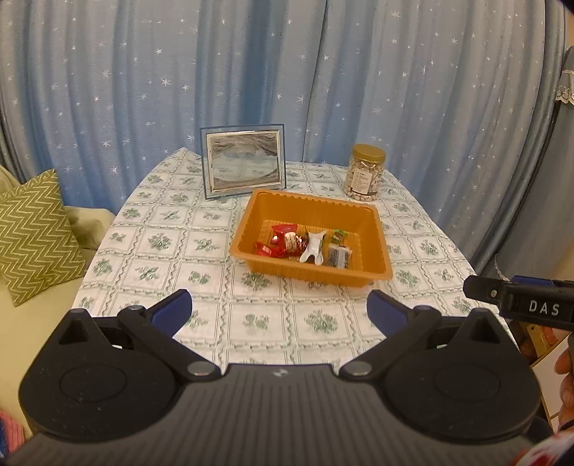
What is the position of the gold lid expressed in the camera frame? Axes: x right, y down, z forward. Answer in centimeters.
23.5, -19.3, 65.9

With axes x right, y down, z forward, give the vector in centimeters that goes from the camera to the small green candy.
12.9, 1.8, 56.3

